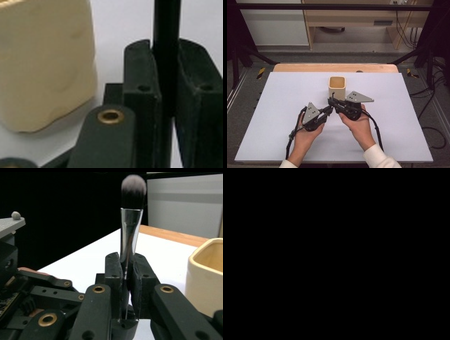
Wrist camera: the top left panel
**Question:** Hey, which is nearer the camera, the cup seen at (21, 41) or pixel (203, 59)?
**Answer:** Should be pixel (203, 59).

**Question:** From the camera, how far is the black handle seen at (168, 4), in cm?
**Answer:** About 8 cm from the camera.

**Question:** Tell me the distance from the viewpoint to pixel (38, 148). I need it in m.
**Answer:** Approximately 0.24 m.

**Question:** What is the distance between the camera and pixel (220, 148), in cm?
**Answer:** Somewhere near 8 cm.

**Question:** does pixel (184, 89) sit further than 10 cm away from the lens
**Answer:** No

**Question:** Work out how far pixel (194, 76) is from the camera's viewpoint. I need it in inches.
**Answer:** 3 in or so.

